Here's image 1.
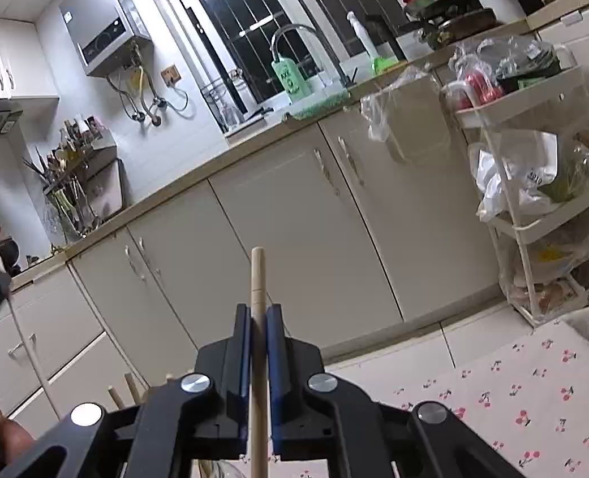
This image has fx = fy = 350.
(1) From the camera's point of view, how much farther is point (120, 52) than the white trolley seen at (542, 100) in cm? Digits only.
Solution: 75.8
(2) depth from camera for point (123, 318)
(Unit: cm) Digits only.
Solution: 126.4
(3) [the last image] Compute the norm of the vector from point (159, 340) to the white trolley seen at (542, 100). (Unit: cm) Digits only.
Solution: 145.5
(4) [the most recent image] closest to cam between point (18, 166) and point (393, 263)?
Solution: point (393, 263)
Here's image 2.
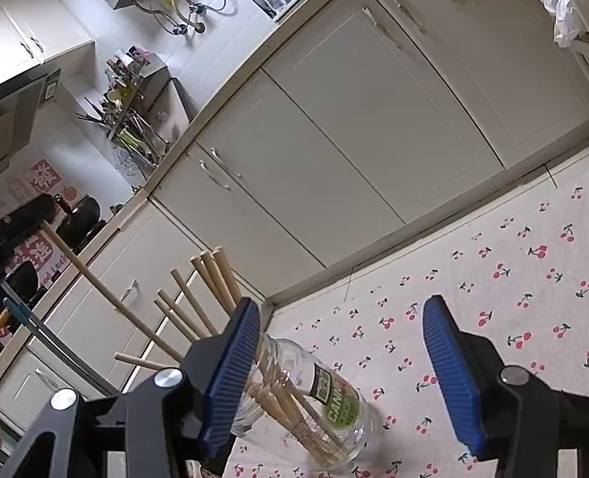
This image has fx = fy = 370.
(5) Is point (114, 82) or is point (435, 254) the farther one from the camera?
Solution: point (114, 82)
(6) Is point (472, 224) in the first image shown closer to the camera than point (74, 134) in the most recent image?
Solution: Yes
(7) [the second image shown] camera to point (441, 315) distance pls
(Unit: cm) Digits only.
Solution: 10.3
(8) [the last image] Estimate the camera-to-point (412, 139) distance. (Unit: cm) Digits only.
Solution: 98.2
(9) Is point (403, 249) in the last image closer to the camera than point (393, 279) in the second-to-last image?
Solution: No
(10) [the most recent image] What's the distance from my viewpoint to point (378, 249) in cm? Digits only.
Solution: 128.4
